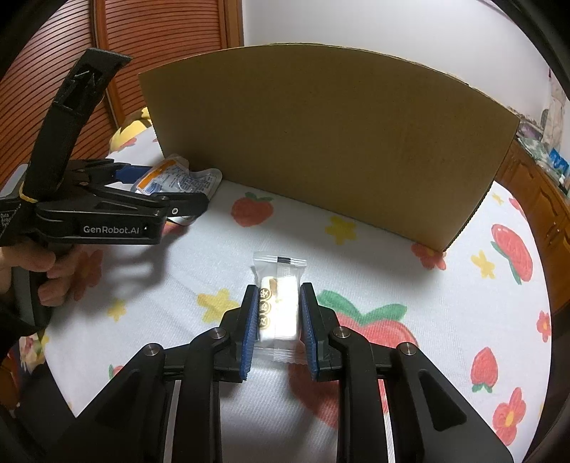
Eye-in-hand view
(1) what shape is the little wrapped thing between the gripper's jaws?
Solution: it's roughly rectangular.
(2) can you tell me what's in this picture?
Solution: a black gripper reaches over a table with a patterned white cloth, with a small clear-wrapped item between its jaws, a big brown cardboard piece behind it and another hand-held gripper on the left.
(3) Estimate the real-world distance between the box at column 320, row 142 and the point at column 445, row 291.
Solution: ~0.138 m
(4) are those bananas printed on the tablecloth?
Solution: no, they're strawberries and flowers
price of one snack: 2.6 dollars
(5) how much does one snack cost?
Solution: one snack costs 2.6 dollars.
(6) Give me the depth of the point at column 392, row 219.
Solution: ~0.147 m
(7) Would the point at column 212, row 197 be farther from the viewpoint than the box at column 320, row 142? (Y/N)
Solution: Y
